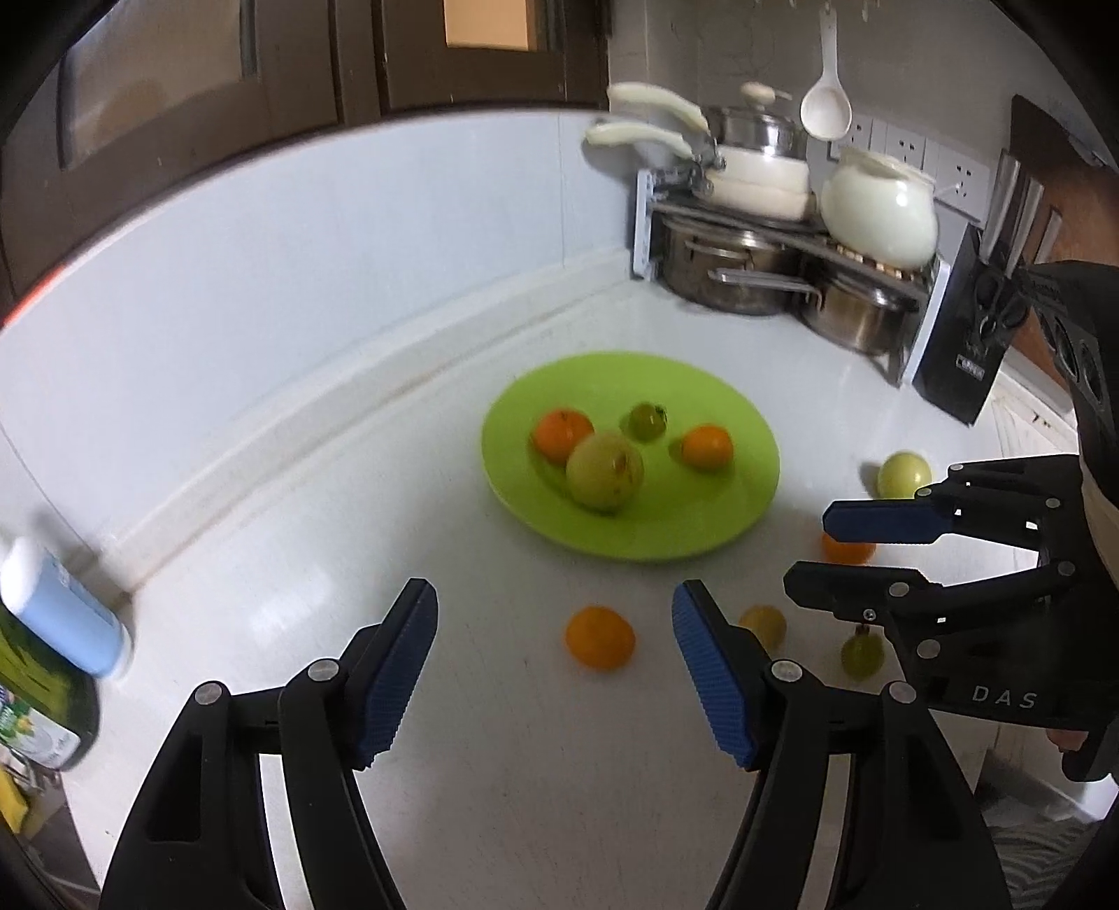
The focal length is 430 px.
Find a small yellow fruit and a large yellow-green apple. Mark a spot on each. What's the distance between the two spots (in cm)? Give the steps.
Small yellow fruit: at (764, 624), depth ≈ 19.7 cm
Large yellow-green apple: at (603, 470), depth ≈ 24.5 cm
Difference in the image plane ≈ 11.5 cm
Depth difference = 24.5 - 19.7 = 4.8 cm
Distance = √(difference in the image plane² + depth difference²) = √(11.5² + 4.8²) = 12.5 cm
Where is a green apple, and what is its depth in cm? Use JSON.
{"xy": [904, 474], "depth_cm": 24.5}
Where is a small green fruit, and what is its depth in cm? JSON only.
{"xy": [647, 421], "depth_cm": 30.4}
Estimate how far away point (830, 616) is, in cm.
21.5
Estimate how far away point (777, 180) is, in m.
0.37
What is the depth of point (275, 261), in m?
0.24
